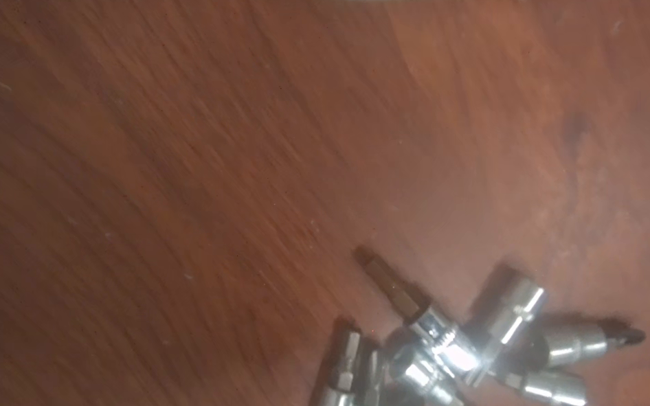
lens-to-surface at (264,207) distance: 13 cm
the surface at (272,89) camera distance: 12 cm
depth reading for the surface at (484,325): 13 cm
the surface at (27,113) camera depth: 12 cm
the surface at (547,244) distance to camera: 13 cm
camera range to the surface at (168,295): 13 cm
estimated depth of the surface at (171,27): 12 cm
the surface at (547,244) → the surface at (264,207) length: 8 cm
